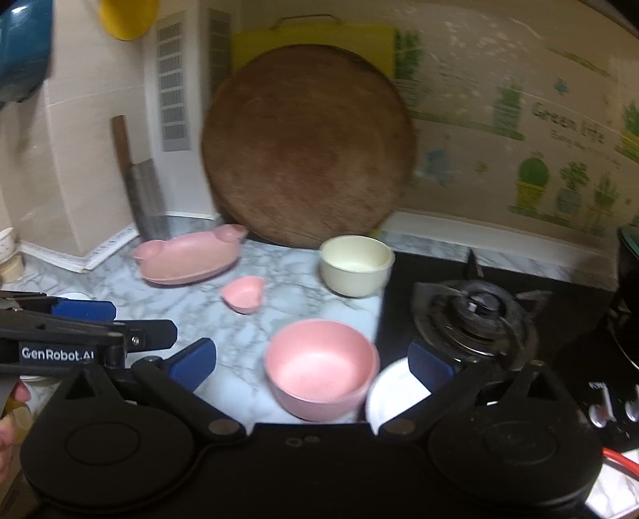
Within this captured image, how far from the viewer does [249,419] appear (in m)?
0.281

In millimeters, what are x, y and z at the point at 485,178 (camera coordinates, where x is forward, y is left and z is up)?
(514, -351, 189)

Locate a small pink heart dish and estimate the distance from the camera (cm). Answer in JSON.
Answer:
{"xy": [244, 296], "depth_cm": 45.1}

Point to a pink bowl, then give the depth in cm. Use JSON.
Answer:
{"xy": [320, 367], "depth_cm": 33.9}

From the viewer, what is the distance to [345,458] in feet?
0.159

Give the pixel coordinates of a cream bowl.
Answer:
(356, 266)

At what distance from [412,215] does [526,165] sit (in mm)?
280

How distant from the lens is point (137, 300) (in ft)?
1.456

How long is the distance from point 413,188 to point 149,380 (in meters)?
0.601

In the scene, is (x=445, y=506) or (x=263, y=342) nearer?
(x=445, y=506)

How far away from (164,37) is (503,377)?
0.677 meters

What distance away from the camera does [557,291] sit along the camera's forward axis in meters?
0.440

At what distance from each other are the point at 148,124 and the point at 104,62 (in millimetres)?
183

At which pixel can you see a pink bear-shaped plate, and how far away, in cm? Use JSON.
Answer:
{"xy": [188, 258], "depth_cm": 54.4}

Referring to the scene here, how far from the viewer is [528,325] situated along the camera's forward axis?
36.0 cm

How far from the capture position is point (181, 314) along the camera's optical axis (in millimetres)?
416

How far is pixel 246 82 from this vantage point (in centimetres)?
40.4

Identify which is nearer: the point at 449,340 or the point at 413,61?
the point at 449,340

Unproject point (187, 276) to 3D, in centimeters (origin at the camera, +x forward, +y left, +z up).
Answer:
(44.8, 20.2, -0.8)

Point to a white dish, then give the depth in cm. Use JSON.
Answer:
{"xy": [393, 395], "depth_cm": 28.6}

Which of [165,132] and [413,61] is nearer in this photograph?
[413,61]

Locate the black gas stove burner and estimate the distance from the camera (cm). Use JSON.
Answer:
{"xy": [475, 319], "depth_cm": 34.0}

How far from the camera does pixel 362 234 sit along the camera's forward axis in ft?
1.759
